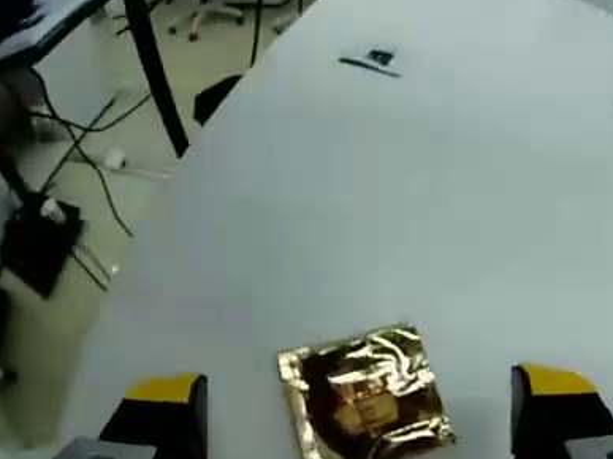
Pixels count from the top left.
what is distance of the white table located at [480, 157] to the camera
20.1cm
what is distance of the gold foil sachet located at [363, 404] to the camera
12.8cm
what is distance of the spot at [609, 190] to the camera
17.8cm
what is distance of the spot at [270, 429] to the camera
12.6cm
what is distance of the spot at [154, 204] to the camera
19.6cm
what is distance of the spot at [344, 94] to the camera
24.4cm
